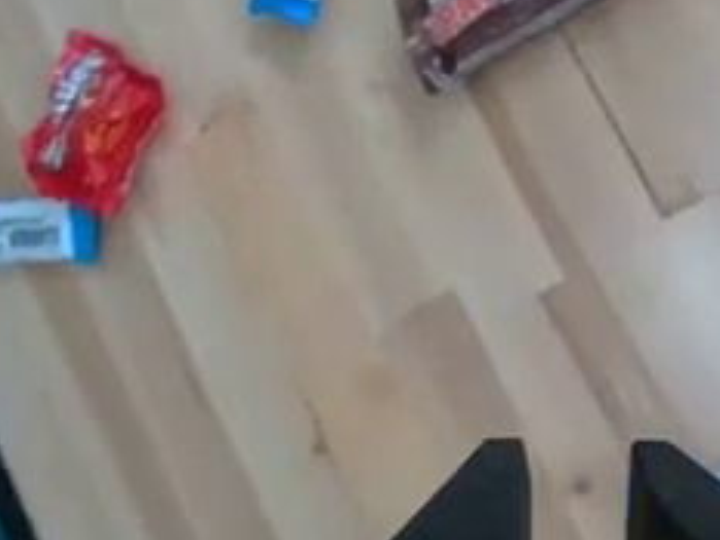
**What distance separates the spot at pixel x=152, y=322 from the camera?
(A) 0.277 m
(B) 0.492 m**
B

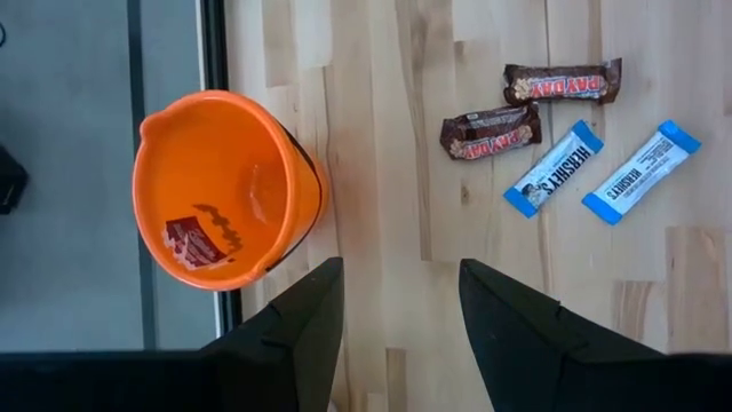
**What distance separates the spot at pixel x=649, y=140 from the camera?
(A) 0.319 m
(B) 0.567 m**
A

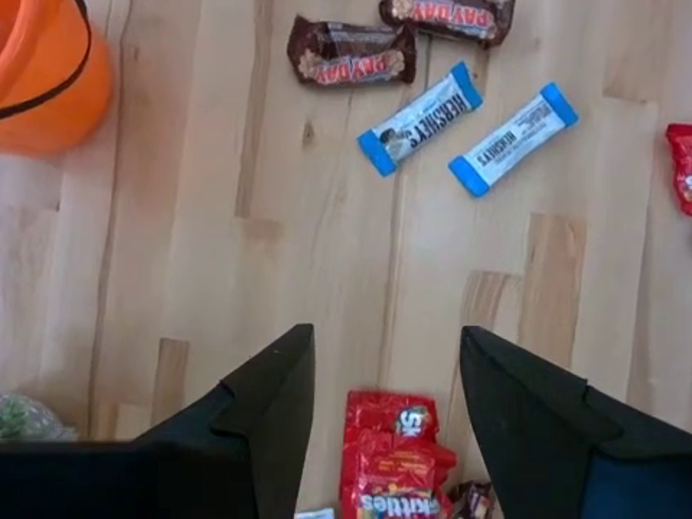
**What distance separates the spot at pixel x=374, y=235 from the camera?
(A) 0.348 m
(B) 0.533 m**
A

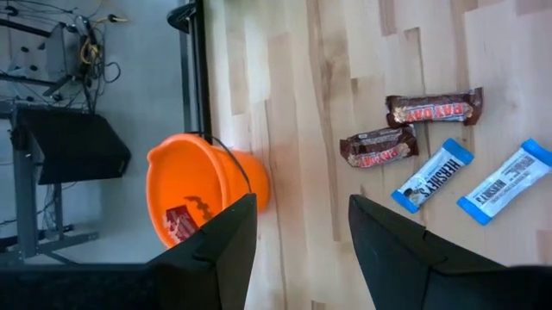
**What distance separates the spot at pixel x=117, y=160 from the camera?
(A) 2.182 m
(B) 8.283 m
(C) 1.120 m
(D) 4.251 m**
A

